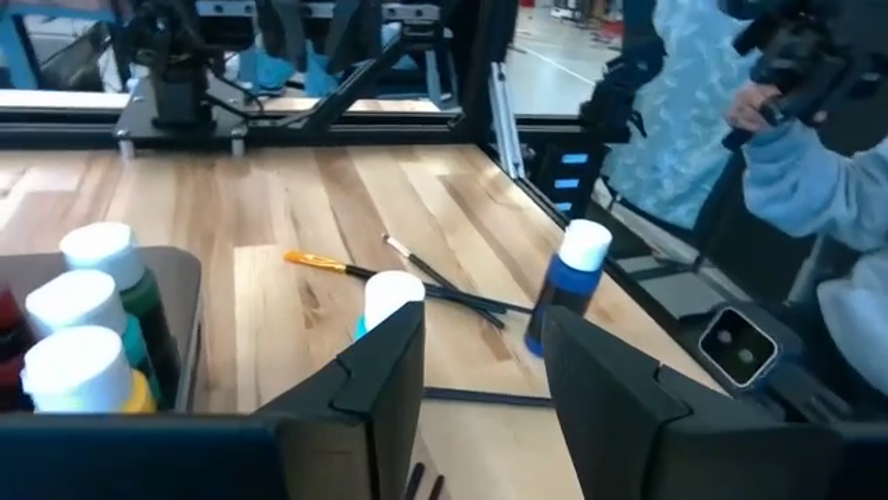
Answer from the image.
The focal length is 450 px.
What's the fingertip-to-target distance if the target is the small blue bottle at 575,271?
Distance is 7.0 inches.
Is the white cap at 100,247 left or right of the robot hand?
Easy: left.
what is distance of the white cap at 100,247 to the camera
Looks like 7.4 inches.
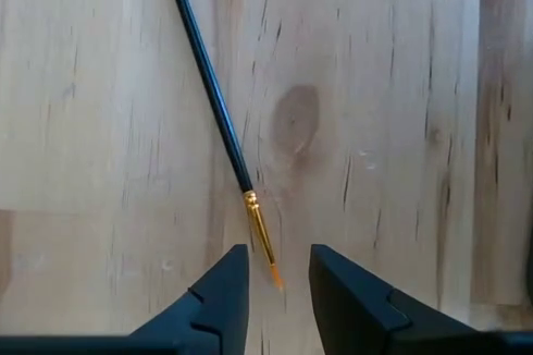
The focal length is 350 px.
What's the fingertip-to-target distance if the target is the gold ferrule?
Distance is 1.0 inches.
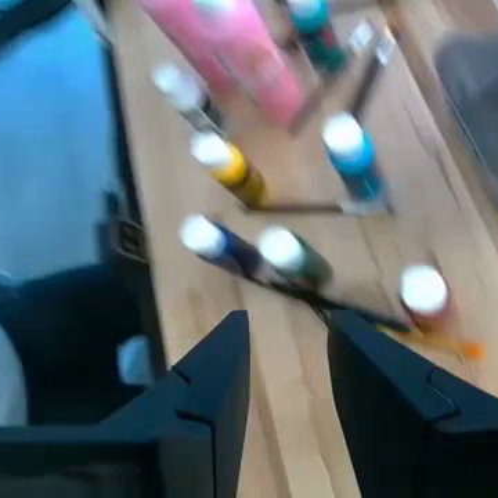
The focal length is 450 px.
What's the fingertip-to-target distance if the target is the yellow paint bottle at 217,154?
Distance is 11.2 inches.
